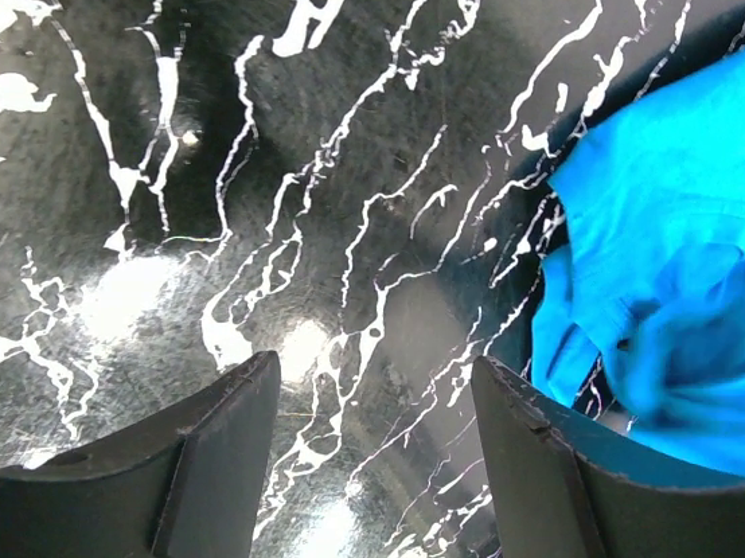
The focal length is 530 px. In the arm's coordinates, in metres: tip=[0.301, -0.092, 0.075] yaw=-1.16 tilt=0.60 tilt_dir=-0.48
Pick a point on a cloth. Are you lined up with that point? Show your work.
Cloth: at (683, 191)
Spot straight below the gripper: (297, 273)
Gap right in the picture ≈ 0.174 m
Gap up in the picture ≈ 0.019 m
Picture right, in the arm's axes = (cos(yaw), sin(yaw)) = (cos(-1.16), sin(-1.16)) = (0.399, -0.917)
Picture up, in the arm's axes = (-sin(yaw), cos(yaw)) = (0.917, 0.399)
Move = gap right × picture right + gap up × picture up = 0.174 × (0.399, -0.917) + 0.019 × (0.917, 0.399) = (0.087, -0.152) m
Target = tip + move = (0.301, -0.092) + (0.087, -0.152) = (0.388, -0.244) m
Length of the move = √(0.087² + (-0.152)²) = 0.175 m
Lined up (within 0.02 m)? 0.175 ≥ 0.02, so no
